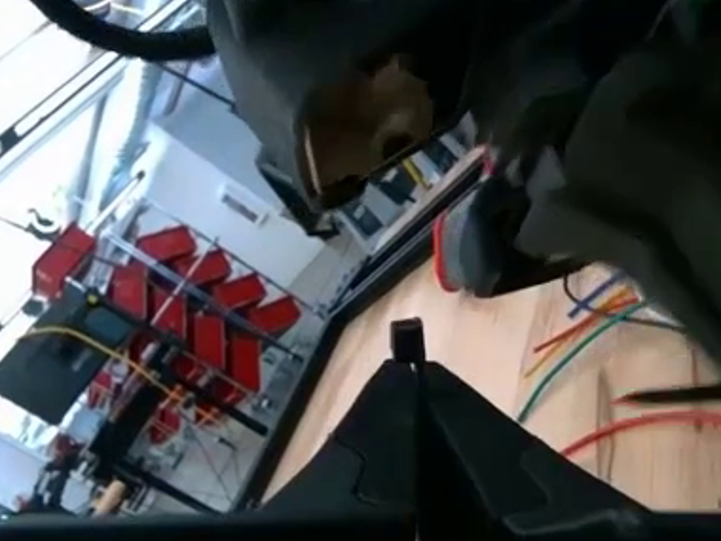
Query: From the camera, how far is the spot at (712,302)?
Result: 11.6 cm
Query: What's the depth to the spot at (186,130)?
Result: 360.9 cm
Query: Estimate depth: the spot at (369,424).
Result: 7.6 cm
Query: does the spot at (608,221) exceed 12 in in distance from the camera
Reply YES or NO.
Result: NO
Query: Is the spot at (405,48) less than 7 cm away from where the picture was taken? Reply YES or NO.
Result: NO
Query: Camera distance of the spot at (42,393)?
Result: 258.8 cm
